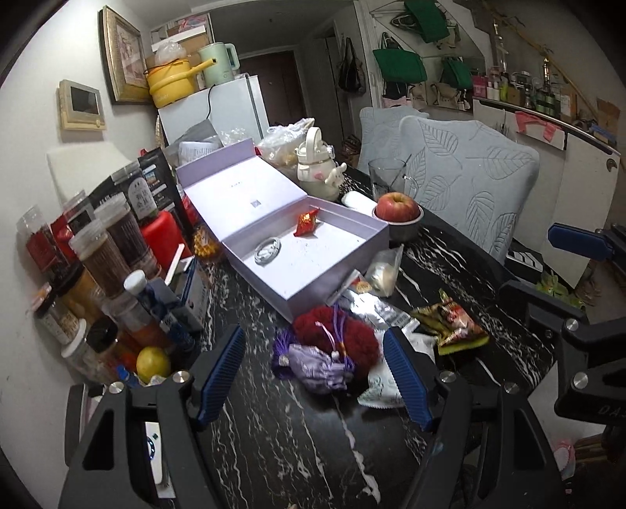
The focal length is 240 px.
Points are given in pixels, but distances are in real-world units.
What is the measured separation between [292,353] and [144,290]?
0.20m

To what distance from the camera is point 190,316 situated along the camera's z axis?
1.078ft

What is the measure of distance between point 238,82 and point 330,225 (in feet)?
3.05

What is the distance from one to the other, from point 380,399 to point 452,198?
0.54 m

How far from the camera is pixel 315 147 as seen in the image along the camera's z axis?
51.2 centimetres

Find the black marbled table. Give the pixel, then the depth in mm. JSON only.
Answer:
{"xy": [282, 438], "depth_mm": 211}

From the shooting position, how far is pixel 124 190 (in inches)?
11.61

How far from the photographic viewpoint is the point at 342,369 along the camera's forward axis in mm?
208

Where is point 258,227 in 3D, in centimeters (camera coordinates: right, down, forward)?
(-10.8, -7.5, 47.5)

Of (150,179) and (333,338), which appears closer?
(333,338)

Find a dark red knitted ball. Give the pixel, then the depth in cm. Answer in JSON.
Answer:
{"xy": [336, 333], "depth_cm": 23.2}

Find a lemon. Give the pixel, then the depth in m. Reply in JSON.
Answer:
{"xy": [153, 364], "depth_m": 0.256}

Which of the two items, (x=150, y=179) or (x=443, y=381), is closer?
(x=443, y=381)

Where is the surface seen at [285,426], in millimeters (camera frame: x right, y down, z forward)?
(-29, 179, 222)

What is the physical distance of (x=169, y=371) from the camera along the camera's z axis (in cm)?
27.8

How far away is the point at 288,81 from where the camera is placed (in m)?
3.04

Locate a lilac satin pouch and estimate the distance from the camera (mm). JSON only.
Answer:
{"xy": [319, 368], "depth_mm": 215}

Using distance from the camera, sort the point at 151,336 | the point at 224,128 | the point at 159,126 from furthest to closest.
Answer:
the point at 224,128 > the point at 159,126 > the point at 151,336

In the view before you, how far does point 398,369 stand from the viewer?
0.293 ft

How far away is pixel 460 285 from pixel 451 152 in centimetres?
40.9

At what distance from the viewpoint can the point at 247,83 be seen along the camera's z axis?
87.1 centimetres
